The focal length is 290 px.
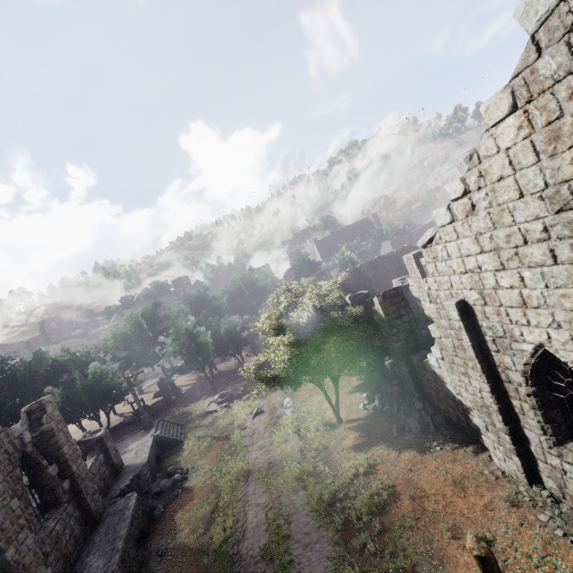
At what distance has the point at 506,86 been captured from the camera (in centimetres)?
488

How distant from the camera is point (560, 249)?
524 centimetres

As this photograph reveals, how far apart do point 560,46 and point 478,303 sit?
5557 mm

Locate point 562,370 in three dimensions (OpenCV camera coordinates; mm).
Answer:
(8601, 2607, 8922)

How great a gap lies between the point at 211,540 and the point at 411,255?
18.1 m

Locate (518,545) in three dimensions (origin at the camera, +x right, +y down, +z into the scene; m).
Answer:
(5.83, 6.51, 7.20)

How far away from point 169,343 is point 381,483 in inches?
1028

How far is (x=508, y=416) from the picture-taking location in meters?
8.38

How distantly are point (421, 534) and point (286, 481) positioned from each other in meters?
5.87

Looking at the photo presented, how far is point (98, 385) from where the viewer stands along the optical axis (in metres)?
30.3

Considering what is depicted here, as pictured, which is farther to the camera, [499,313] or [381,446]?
[381,446]

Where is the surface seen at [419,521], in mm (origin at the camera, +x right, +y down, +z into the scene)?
(4111, 7267, 8859)

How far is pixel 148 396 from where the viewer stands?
43844 mm

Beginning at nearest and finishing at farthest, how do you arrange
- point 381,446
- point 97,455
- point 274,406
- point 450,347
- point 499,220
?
point 499,220
point 450,347
point 381,446
point 97,455
point 274,406

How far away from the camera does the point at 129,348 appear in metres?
41.2

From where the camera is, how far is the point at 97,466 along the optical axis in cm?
1636

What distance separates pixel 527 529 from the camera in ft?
24.4

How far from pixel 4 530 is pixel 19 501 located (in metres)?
1.69

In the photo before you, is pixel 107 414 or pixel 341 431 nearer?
pixel 341 431

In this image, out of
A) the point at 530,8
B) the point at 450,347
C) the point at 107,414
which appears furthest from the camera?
the point at 107,414

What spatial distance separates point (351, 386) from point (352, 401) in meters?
2.22

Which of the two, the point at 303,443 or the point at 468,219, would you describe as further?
the point at 303,443

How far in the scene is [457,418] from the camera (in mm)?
11570
